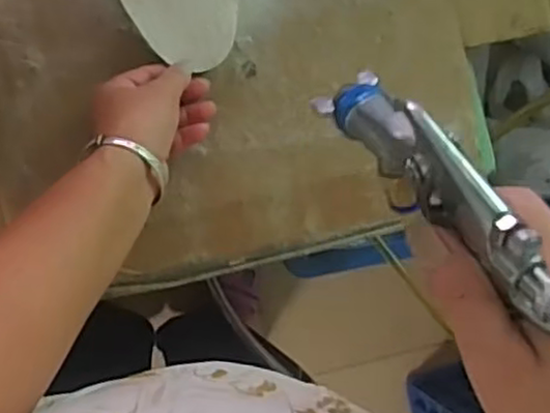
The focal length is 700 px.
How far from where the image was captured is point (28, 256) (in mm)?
354

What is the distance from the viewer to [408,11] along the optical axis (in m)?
0.566

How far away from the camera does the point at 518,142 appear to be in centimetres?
87.8

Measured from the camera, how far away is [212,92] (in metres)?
0.540

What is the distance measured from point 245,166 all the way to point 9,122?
186 mm

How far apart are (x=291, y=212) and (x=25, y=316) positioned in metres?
0.262

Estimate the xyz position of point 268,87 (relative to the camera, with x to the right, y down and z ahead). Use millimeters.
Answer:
(-6, -95, 552)

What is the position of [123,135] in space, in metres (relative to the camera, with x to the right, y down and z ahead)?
(-0.097, -0.046, 0.438)

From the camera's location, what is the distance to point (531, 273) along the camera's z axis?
10.56 inches

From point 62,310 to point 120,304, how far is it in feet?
2.878

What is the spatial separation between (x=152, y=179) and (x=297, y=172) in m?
0.152

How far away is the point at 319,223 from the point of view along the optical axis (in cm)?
56.9

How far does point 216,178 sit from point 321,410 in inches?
10.36

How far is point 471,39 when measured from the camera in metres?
0.594

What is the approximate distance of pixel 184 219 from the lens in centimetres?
54.8

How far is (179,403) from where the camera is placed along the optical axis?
1.011ft

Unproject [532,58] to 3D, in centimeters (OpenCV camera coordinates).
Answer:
(28.2, -16.8, 81.0)

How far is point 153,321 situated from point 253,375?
89.1cm
